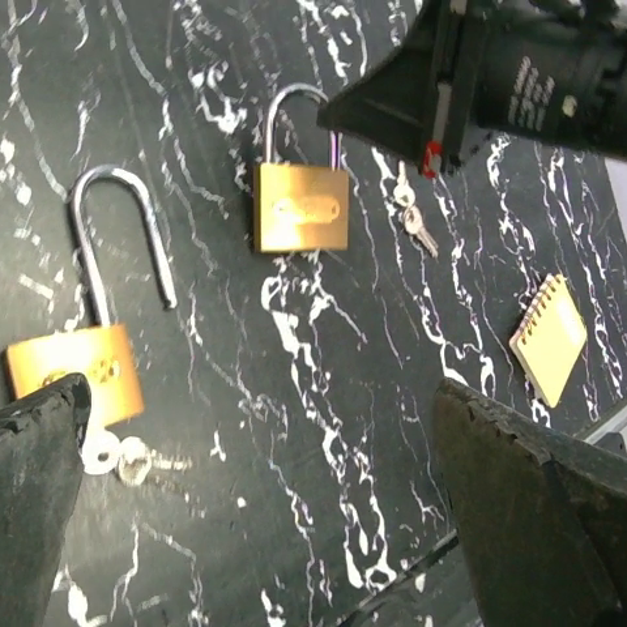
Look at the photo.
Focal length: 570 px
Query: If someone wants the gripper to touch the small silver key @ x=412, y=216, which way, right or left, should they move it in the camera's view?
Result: Right.
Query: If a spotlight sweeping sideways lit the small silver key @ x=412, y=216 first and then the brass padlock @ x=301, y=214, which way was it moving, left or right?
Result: Left.
